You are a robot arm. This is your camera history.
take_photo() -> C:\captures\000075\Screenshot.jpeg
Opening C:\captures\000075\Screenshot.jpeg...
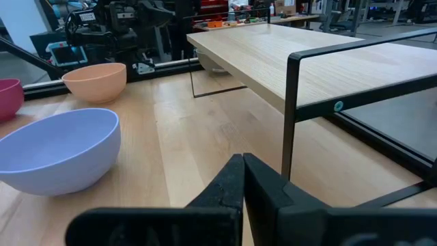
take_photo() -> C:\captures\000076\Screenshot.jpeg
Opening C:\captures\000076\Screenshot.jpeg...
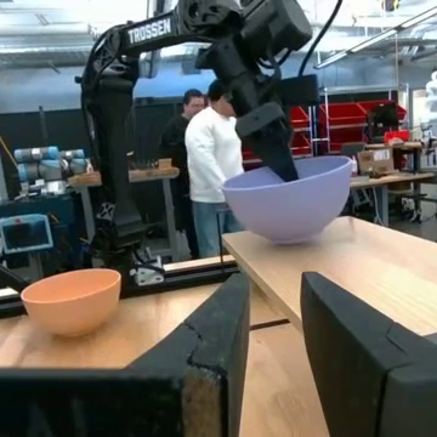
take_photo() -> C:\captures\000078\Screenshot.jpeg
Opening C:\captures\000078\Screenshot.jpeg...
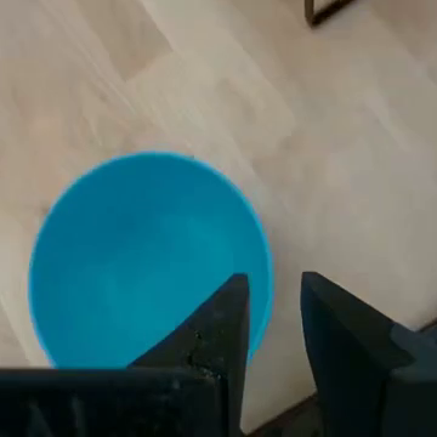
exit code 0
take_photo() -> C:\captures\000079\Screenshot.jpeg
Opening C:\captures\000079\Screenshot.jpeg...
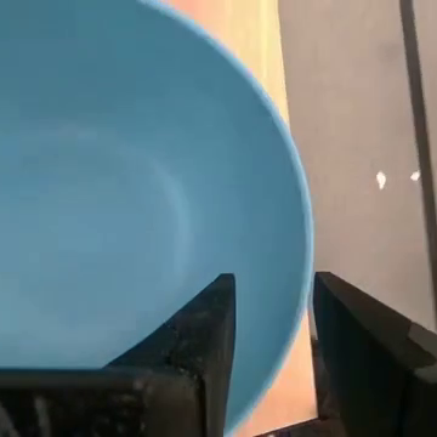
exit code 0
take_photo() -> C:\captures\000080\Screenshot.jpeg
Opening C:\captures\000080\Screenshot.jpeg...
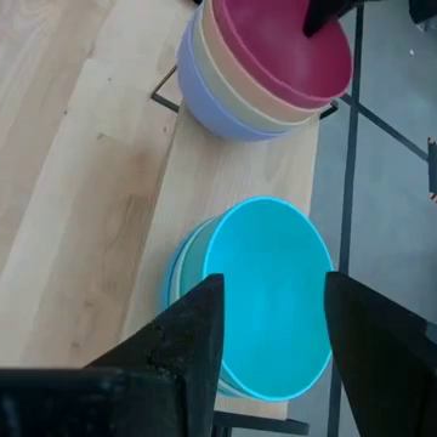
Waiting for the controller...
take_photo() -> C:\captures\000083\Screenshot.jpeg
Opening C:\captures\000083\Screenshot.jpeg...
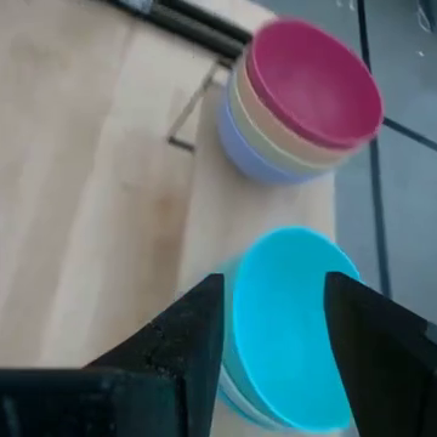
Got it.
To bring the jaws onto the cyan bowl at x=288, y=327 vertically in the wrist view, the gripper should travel 0.172 meters down.
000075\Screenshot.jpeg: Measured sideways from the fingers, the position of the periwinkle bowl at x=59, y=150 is 0.256 meters left.
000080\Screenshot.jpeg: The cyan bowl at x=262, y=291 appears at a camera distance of 0.389 meters.
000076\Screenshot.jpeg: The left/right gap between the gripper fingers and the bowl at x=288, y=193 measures 0.041 meters right.
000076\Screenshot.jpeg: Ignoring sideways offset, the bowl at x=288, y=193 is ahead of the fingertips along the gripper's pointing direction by 0.270 meters.
